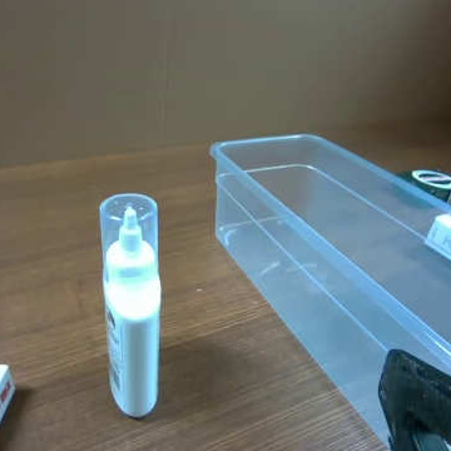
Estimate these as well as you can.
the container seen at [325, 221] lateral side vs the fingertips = right
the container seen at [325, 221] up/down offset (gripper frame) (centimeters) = 11.5 down
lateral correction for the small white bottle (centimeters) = 2.7 left
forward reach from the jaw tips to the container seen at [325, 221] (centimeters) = 32.5
